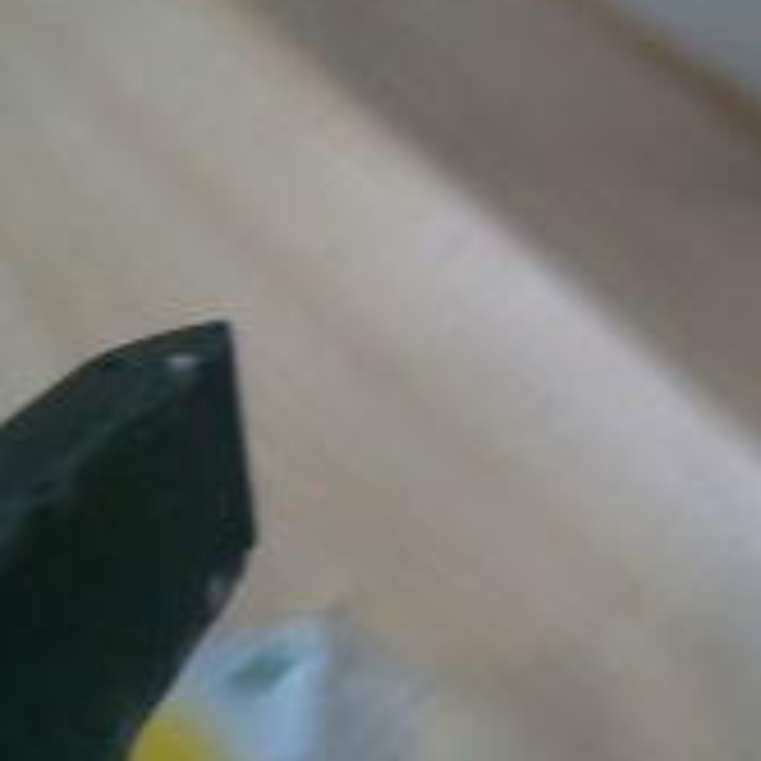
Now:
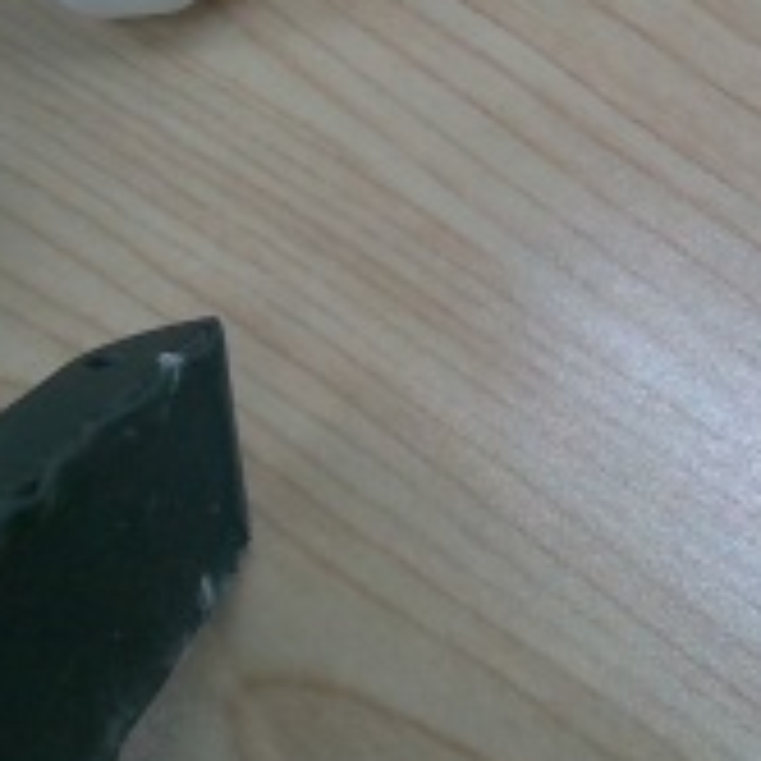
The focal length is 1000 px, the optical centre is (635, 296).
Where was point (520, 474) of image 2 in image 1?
out of view
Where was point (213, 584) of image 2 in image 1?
on the gripper
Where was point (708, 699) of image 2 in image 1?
out of view
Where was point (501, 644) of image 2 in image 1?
out of view
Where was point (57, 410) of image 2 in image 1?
on the gripper
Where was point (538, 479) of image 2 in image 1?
out of view
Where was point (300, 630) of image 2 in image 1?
out of view
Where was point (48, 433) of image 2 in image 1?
on the gripper
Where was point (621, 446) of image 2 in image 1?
out of view
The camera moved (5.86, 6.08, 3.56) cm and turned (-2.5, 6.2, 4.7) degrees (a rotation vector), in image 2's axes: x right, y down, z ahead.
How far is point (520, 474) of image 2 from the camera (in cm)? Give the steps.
Match in image 1: out of view, so can't triangulate
Estimated depth ≈ 10.1 cm
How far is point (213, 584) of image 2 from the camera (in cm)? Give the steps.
Match in image 1: it moves with the camera, so can't triangulate
Estimated depth ≈ 8.0 cm
